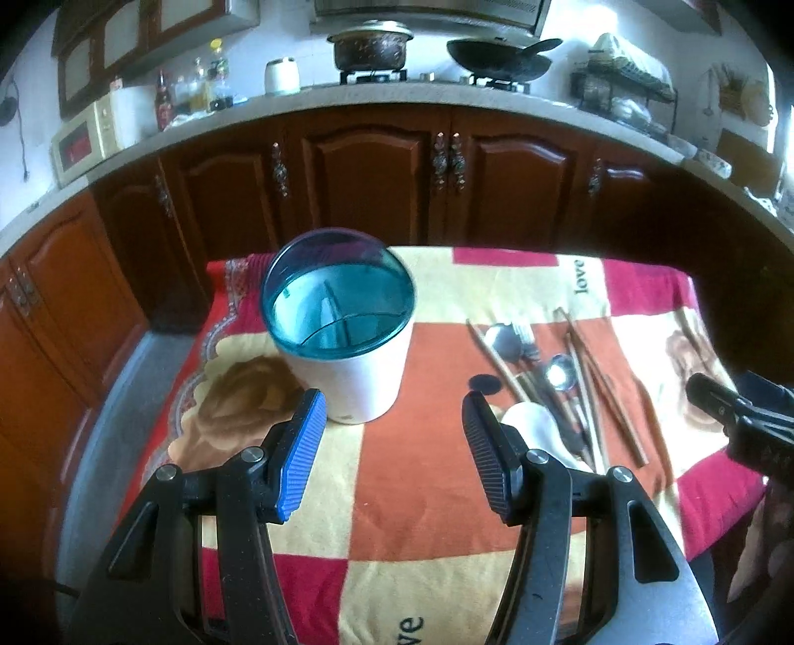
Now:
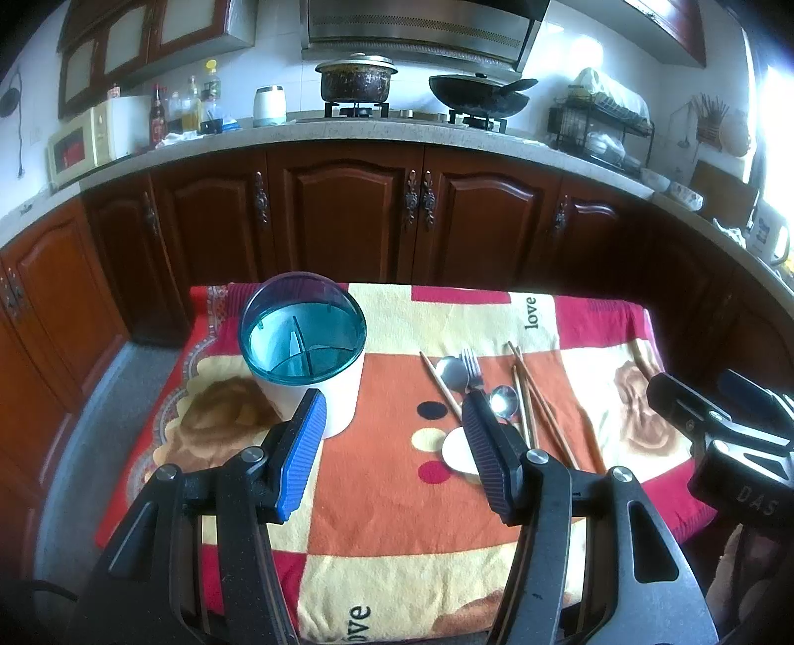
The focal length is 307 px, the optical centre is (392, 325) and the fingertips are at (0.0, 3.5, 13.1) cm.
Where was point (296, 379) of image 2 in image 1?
[330, 352]
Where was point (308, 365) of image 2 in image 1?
[345, 335]
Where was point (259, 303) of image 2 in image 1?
[284, 267]
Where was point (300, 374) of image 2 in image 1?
[335, 346]
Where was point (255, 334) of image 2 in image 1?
[280, 303]
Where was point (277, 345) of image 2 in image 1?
[307, 314]
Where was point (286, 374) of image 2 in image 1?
[319, 347]
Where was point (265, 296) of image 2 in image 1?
[290, 259]
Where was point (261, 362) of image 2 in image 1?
[288, 335]
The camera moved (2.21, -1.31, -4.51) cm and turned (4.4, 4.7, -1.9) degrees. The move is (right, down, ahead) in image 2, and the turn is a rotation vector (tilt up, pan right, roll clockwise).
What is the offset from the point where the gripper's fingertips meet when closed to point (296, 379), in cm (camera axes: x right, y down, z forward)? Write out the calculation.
Same point in image 1: (330, 352)
Lens distortion: small
Without the rotation = (330, 352) rotated by (-4.4, -4.7, 1.9) degrees = (301, 374)
Parallax in x = 301 - 296 = 5 px, too small to triangulate
Depth ≈ 23.5 cm
Right of the camera ≈ -7.7 cm
Down from the camera ≈ 4.3 cm
Offset = (right, down, depth) - fingertips = (-7.7, 4.3, 23.5) - (0.0, 3.5, 13.1) = (-7.7, 0.8, 10.4) cm
Would closing now pinch that exact spot? no
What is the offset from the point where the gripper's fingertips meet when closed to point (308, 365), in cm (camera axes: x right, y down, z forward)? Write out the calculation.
Same point in image 1: (345, 335)
Lens distortion: too large to triangulate
Depth ≈ 29.3 cm
Right of the camera ≈ -8.3 cm
Down from the camera ≈ 3.9 cm
Offset = (right, down, depth) - fingertips = (-8.3, 3.9, 29.3) - (0.0, 3.5, 13.1) = (-8.3, 0.4, 16.2) cm
Would closing now pinch that exact spot? no
